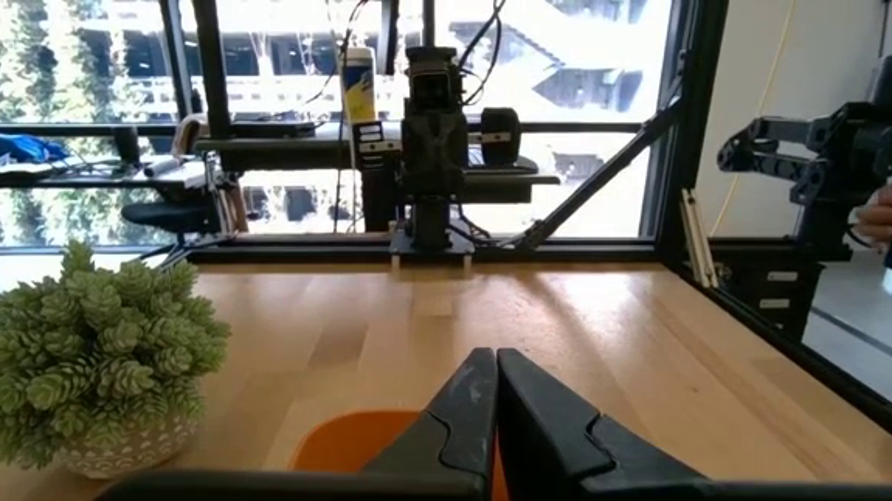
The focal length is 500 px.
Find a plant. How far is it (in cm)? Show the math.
Location: (87, 348)
Opposite edges: (48, 278), (112, 446)
Apparent size = sqrt((112 - 48)**2 + (446 - 278)**2) = 180 px
Actual size ~ 10.7 cm
Depth = focal length * actual size / apparent size = 500 * 10.7 / 180 = 29.7 cm
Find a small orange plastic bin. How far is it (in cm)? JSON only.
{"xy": [346, 441], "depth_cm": 26.1}
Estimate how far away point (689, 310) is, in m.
0.595
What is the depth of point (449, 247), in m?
0.751
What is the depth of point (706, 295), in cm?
64.9
